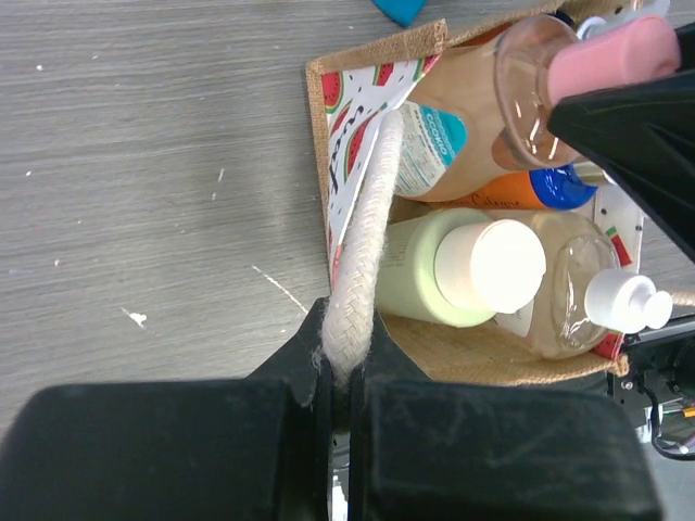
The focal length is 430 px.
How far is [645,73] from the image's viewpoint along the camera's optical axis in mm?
142

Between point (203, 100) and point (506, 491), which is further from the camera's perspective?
point (203, 100)

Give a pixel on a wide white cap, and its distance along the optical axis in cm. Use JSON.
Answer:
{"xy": [462, 266], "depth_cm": 20.9}

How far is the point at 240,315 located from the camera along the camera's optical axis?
1.137 feet

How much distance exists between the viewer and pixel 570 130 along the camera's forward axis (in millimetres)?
159

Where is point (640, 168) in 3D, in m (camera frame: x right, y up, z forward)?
(0.102, 0.033, 0.147)

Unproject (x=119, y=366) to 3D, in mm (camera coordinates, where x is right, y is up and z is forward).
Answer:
(-178, -81, 331)

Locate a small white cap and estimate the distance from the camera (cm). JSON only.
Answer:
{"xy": [592, 294], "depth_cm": 22.2}

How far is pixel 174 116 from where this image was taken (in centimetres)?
31.3

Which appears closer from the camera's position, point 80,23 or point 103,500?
point 103,500

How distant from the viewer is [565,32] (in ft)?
0.574

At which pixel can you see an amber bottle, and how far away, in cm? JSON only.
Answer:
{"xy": [478, 121], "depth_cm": 19.3}

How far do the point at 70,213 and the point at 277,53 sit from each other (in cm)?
19.4

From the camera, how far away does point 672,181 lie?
5.53 inches

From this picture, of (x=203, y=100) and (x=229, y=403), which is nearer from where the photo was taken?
(x=229, y=403)

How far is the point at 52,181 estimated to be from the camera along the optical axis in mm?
301

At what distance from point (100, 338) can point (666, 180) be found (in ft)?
1.178

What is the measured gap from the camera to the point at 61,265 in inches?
12.22

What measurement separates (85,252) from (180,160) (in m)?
0.098

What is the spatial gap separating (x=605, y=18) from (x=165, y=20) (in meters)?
0.280
